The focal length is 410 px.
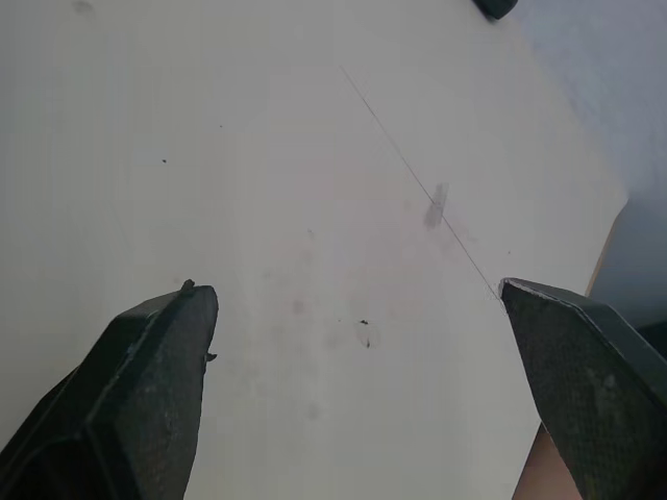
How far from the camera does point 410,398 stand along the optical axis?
0.664ft

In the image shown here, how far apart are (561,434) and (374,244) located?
6.29 inches

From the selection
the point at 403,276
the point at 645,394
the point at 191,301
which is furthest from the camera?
the point at 403,276

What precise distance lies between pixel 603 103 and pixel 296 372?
0.605 meters

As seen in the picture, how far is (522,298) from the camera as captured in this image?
91 mm

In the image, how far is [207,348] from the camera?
0.314ft

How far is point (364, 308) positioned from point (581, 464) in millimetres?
142

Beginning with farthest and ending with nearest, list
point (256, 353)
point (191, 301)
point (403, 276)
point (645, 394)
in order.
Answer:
point (403, 276) → point (256, 353) → point (191, 301) → point (645, 394)

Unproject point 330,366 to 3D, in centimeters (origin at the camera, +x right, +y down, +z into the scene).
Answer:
(-0.1, 5.2, 18.7)

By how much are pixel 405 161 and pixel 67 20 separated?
19.5cm

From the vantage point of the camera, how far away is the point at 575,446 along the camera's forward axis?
0.233ft

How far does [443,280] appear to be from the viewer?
25.0 centimetres

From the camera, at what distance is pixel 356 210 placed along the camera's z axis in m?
0.232

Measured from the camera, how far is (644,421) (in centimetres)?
5.7

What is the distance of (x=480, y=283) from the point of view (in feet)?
0.880

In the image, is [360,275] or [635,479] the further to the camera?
[360,275]

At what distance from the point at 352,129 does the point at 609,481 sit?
0.735ft

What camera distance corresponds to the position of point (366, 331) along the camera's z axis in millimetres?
204

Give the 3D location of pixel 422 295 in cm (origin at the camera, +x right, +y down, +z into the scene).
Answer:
(5.1, 2.5, 23.5)

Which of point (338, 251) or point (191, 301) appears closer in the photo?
point (191, 301)

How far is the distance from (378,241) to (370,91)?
0.377ft

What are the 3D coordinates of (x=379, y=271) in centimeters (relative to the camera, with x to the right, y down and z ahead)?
(2.5, 1.1, 22.4)
